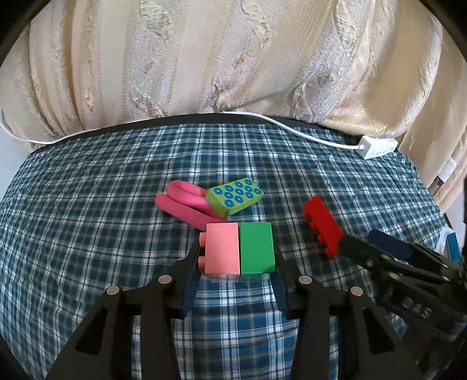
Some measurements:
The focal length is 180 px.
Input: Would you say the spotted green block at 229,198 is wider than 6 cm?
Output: No.
